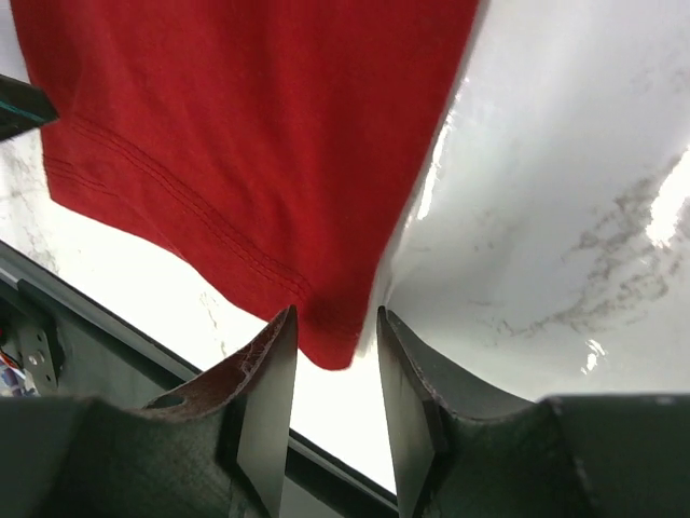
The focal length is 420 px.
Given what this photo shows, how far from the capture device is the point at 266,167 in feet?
0.48

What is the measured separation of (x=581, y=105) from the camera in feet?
0.33

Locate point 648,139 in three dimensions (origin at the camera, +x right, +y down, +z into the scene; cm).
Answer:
(7.0, -2.7, 9.5)

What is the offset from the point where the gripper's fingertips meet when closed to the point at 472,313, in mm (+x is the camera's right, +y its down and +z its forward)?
(43, -4, -16)

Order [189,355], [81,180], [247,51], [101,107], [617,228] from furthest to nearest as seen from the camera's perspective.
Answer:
[189,355], [81,180], [101,107], [247,51], [617,228]

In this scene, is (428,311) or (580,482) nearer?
(580,482)

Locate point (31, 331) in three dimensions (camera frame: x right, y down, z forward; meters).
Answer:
(-0.233, 0.054, 0.312)

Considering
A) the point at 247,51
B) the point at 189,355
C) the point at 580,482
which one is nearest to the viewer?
the point at 580,482

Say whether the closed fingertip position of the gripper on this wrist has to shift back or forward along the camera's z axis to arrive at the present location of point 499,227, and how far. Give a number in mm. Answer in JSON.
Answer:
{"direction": "back", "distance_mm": 30}

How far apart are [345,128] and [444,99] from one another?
0.100ft

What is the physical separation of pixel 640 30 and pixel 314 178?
91 millimetres

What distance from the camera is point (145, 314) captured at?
23.9 centimetres

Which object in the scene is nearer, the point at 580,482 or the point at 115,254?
the point at 580,482

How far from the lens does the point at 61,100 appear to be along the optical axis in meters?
0.19

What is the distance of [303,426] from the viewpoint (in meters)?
0.20

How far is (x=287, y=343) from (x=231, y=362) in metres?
0.03

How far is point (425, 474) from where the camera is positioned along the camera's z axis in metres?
0.07

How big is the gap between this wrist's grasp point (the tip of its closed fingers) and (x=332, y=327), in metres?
0.01

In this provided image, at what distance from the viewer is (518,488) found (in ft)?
0.14

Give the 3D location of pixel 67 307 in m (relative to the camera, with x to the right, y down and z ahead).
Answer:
(-0.195, 0.033, 0.295)

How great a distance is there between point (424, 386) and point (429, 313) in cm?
6.2

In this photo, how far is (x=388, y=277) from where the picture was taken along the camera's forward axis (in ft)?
0.47

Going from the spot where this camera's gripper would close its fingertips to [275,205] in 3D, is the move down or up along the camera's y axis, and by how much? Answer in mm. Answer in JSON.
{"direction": "up", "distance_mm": 41}

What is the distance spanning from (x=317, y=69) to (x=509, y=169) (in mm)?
62

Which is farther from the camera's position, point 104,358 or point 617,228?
point 104,358

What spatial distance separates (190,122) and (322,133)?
0.06 metres

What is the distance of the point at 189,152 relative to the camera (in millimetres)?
165
